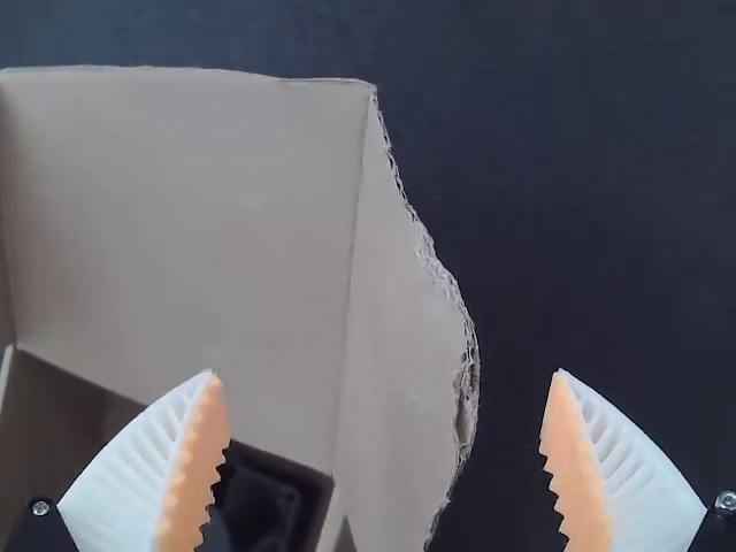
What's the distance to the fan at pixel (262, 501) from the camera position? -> 0.273 m or so.
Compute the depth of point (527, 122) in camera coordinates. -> Looks like 0.320 m.
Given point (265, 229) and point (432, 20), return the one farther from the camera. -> Probably point (432, 20).
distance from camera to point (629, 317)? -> It's 0.284 m away.
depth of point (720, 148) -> Around 0.293 m.
